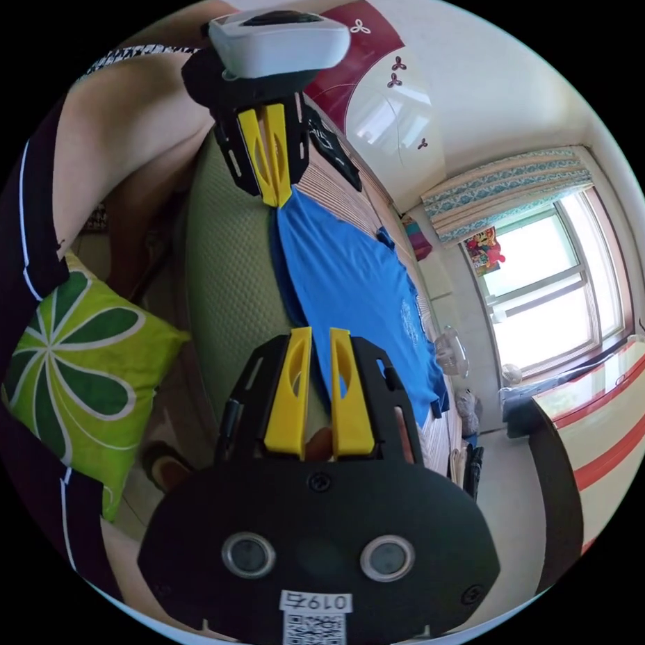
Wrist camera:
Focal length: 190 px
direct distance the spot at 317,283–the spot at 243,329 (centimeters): 17
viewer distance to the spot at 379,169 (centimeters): 172
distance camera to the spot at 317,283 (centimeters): 39
